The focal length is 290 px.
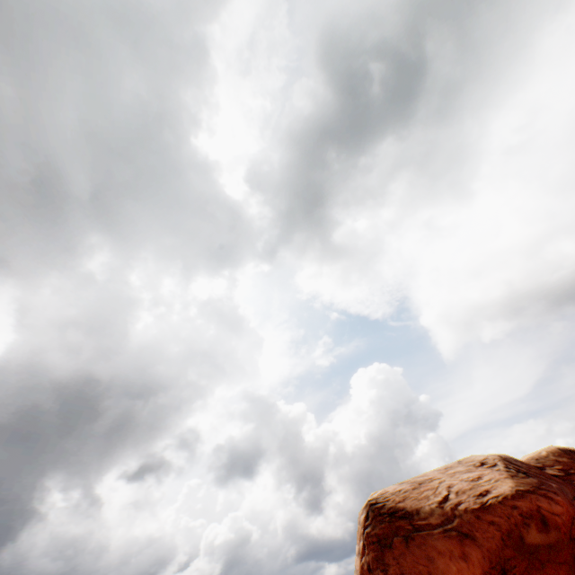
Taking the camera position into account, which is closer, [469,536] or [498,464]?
[469,536]

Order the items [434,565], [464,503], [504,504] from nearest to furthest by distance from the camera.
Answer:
[434,565] → [504,504] → [464,503]

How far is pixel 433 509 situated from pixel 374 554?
357 cm

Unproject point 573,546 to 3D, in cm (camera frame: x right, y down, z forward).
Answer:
(1227, 1111, 1233)

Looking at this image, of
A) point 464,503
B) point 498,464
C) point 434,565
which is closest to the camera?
point 434,565

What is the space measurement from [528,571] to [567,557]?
1780 mm

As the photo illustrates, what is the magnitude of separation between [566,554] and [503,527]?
2618 mm

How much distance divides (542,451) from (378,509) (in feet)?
46.9

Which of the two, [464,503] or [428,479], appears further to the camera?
[428,479]

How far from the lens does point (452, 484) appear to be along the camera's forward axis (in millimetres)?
15203

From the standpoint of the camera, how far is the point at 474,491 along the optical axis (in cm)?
1414

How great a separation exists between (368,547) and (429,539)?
3.19m

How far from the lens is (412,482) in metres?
17.1

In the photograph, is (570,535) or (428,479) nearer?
(570,535)

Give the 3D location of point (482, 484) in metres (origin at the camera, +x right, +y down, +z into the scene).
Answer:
(9.83, 9.92, 14.46)

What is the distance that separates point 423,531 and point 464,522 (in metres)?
1.81

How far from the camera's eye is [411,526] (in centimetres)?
1357

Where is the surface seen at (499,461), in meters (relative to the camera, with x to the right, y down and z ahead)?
(12.42, 10.20, 16.88)

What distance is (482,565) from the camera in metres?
11.7

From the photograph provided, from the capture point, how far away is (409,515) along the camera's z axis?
14.1 m

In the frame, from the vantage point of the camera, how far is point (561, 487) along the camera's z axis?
15219 millimetres

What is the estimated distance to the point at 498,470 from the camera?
1562 cm

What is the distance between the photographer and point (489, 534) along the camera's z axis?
39.8 ft
